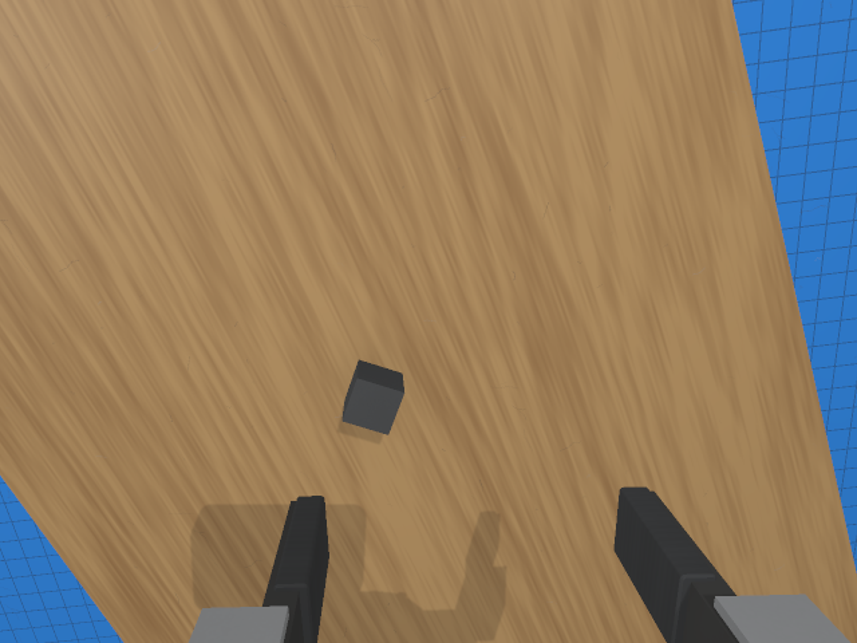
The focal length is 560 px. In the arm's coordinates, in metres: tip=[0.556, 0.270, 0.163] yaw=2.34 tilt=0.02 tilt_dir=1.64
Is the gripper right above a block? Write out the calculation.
Block: pixel (374, 397)
Spot straight below the gripper: (434, 378)
Error right in the image ≈ -0.026 m
Error up in the image ≈ 0.002 m
Image right, in the arm's axes = (cos(yaw), sin(yaw)) = (cos(2.34), sin(2.34)) = (-0.696, 0.718)
Image up, in the arm's axes = (-sin(yaw), cos(yaw)) = (-0.718, -0.696)
Move = error right × image right + error up × image up = -0.026 × (-0.696, 0.718) + 0.002 × (-0.718, -0.696) = (0.017, -0.020) m
New position = tip + move = (0.556, 0.270) + (0.017, -0.020) = (0.573, 0.250) m
Distance to move = √(0.017² + (-0.020)²) = 0.026 m
Lined up (within 0.02 m)? 0.026 ≥ 0.02, so no
